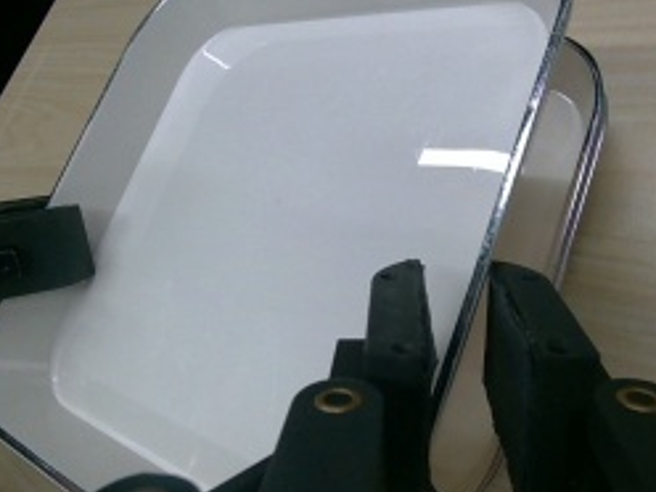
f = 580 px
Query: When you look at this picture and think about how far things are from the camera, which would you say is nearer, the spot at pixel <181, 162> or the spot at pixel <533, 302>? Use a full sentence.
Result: Looking at the spot at pixel <181, 162> and the spot at pixel <533, 302>, what sits nearer the lens is the spot at pixel <533, 302>.
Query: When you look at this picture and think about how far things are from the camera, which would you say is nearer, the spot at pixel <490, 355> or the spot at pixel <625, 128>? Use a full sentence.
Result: Looking at the spot at pixel <490, 355> and the spot at pixel <625, 128>, what sits nearer the lens is the spot at pixel <490, 355>.
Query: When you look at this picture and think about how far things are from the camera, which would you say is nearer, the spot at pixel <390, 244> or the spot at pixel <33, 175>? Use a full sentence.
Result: Looking at the spot at pixel <390, 244> and the spot at pixel <33, 175>, what sits nearer the lens is the spot at pixel <390, 244>.
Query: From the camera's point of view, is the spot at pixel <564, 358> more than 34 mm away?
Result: Yes
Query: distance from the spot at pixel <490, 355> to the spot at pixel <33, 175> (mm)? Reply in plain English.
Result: Straight-line distance, the spot at pixel <490, 355> to the spot at pixel <33, 175>: 358 mm.
